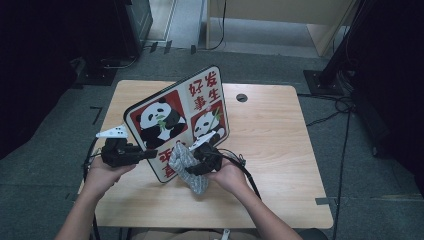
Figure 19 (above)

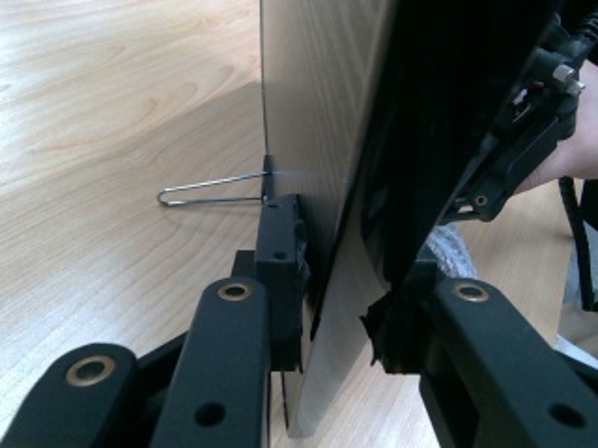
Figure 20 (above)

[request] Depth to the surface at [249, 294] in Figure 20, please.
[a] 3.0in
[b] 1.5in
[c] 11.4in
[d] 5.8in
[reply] [a] 3.0in
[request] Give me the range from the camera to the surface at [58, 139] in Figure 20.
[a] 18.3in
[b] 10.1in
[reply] [b] 10.1in
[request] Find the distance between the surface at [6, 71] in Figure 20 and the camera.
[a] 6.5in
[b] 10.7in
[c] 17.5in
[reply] [b] 10.7in
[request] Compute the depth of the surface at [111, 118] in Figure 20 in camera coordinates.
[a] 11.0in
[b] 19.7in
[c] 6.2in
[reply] [a] 11.0in
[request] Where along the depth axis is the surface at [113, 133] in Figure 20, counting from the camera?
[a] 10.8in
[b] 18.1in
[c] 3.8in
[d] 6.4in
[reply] [a] 10.8in
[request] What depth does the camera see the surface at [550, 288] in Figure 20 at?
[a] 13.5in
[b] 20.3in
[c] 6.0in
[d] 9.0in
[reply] [a] 13.5in
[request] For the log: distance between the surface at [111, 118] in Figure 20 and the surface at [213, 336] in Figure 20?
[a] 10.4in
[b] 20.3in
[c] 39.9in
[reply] [a] 10.4in
